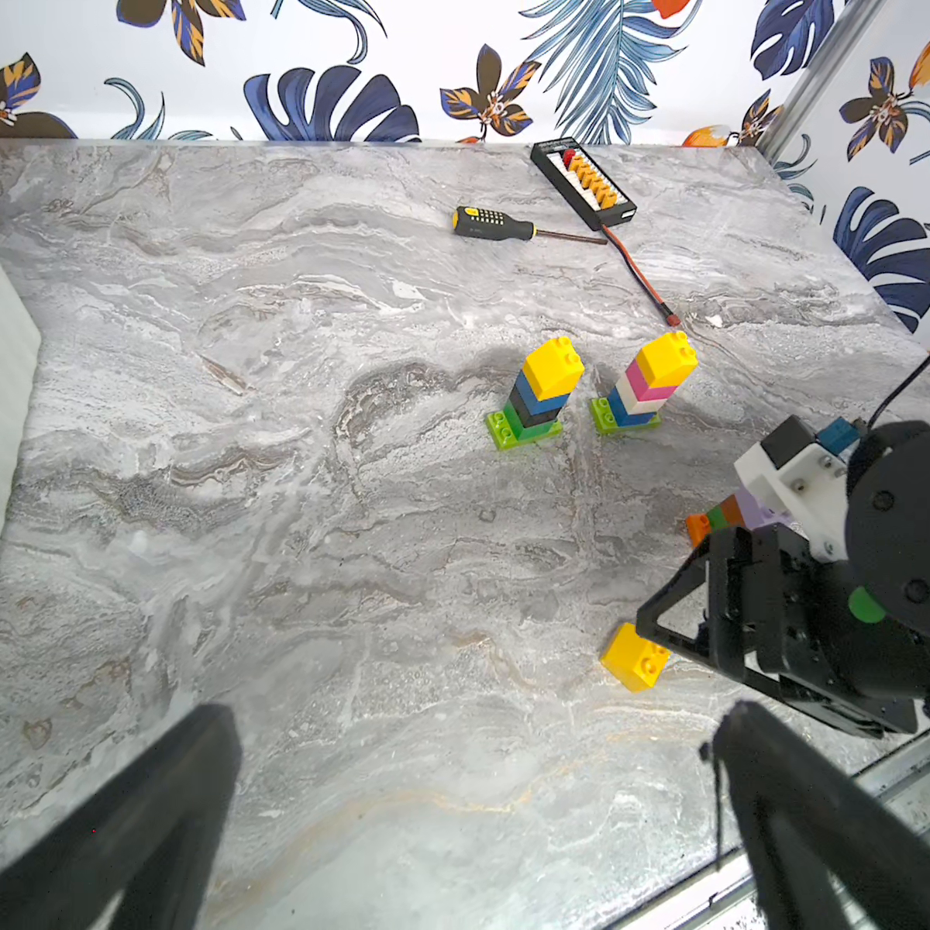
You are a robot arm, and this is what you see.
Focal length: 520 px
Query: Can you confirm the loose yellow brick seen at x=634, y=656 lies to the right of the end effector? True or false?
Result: True.
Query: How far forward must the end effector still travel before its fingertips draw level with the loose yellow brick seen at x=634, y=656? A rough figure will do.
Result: About 20 centimeters.
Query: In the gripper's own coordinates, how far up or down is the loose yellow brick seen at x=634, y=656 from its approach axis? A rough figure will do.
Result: Down 20 centimeters.
